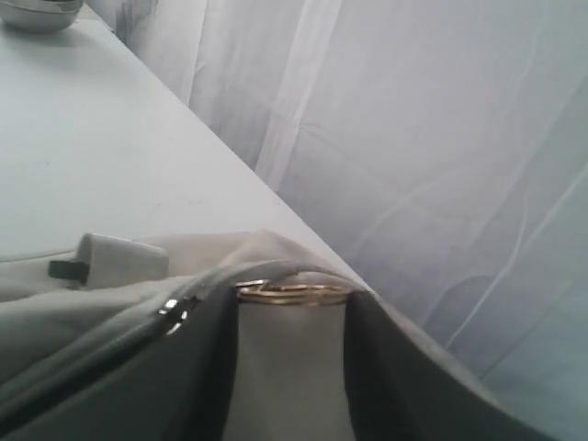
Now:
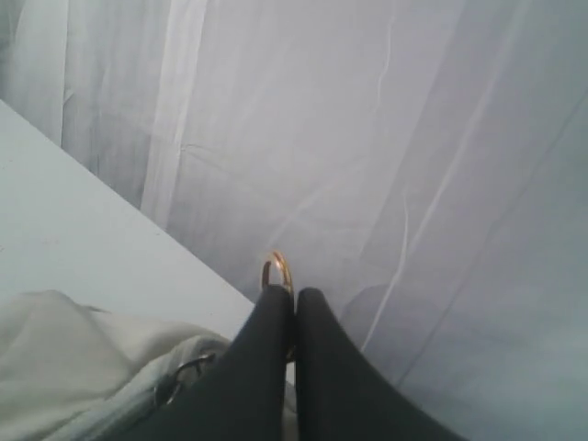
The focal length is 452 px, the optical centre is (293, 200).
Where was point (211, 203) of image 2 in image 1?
[323, 179]
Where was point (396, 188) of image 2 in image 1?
[516, 187]
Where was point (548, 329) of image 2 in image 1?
out of view
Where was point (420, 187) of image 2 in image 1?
[542, 189]
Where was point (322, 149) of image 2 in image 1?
[443, 141]
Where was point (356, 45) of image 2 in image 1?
[493, 44]
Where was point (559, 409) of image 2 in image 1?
out of view
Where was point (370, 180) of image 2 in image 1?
[490, 176]
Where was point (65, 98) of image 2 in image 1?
[197, 69]
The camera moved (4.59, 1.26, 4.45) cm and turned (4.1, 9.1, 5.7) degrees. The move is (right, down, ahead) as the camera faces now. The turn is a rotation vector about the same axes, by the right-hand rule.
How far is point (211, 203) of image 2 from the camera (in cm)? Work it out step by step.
In image 1: (323, 179)
Lens distortion: small
Without the rotation = (323, 179) rotated by (-4.1, -9.1, -5.7) degrees = (251, 212)
Parallax in x = 251 - 211 = 40 px
Pixels from centre = 251 - 293 = -42 px
Depth = (focal length × move right - pixels from centre × move ahead) / parallax = (452 × 4.59 - (-42) × 4.45) / 40 = (2074.68 - (-186.9)) / 40 = 2261.58 / 40 = 56.5 cm
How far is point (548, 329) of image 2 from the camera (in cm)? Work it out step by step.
In image 1: out of view, so can't triangulate
Depth ≈ 36.8 cm
